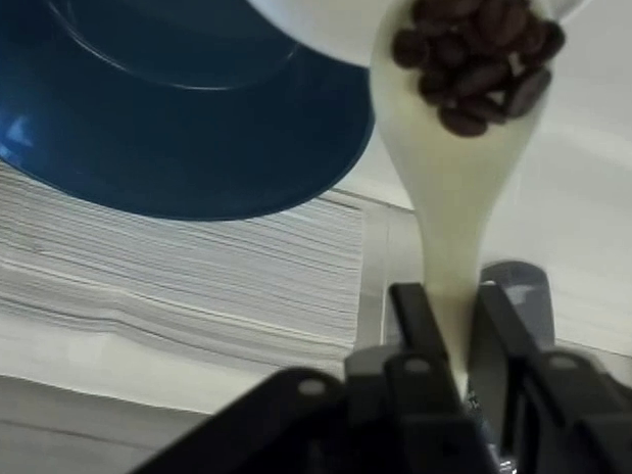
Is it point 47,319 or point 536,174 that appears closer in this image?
point 47,319

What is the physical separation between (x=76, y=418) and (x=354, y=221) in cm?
20.1

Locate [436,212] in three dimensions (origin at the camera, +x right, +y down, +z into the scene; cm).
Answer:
(2.6, -0.5, 16.4)

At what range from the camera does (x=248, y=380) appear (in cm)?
38.2

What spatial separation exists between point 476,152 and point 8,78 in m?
0.226

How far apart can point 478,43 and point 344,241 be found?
0.271m

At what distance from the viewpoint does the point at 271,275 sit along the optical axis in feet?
1.301

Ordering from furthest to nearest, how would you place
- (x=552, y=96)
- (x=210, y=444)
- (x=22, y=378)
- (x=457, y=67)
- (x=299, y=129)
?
1. (x=22, y=378)
2. (x=552, y=96)
3. (x=299, y=129)
4. (x=457, y=67)
5. (x=210, y=444)

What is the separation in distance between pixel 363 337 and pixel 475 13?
10.75 inches

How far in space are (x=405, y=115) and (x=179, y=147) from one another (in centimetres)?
20.9

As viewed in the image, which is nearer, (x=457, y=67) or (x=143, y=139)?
(x=457, y=67)

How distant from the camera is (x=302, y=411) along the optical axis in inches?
4.39

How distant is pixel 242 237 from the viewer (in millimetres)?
399

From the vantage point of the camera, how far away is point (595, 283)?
0.507m

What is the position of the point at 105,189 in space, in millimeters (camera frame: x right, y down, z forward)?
(-96, -22, 341)

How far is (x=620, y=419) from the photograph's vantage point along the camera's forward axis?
10.4cm

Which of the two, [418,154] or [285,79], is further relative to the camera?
[285,79]

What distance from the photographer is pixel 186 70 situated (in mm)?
354

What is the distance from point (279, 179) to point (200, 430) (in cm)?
23.7

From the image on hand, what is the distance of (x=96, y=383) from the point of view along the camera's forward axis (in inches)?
15.70

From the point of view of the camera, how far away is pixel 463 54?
157mm

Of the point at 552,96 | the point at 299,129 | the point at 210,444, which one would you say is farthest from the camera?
the point at 552,96

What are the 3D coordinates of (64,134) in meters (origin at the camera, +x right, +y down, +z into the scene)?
(-0.112, -0.046, 0.333)
